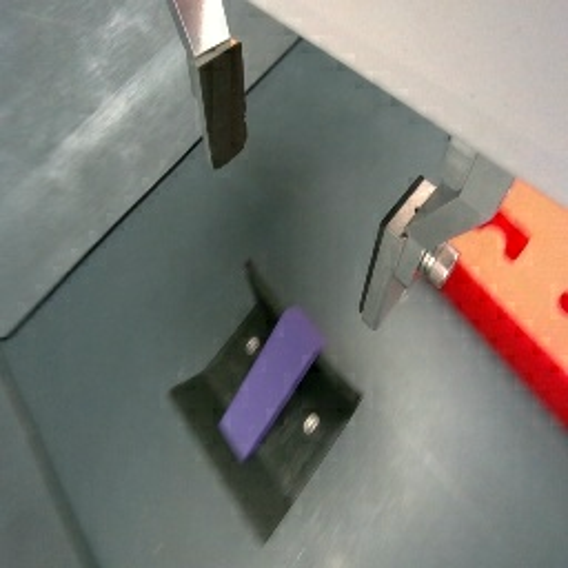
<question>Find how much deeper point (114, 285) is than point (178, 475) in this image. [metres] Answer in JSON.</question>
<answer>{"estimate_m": 0.064}</answer>
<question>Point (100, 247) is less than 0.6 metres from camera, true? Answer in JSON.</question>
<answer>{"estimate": true}</answer>
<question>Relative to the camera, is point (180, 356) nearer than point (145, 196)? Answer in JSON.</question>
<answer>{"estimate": true}</answer>
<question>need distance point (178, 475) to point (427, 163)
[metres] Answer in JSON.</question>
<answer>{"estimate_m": 0.348}</answer>
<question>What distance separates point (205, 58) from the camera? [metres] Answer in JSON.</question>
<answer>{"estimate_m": 0.135}</answer>
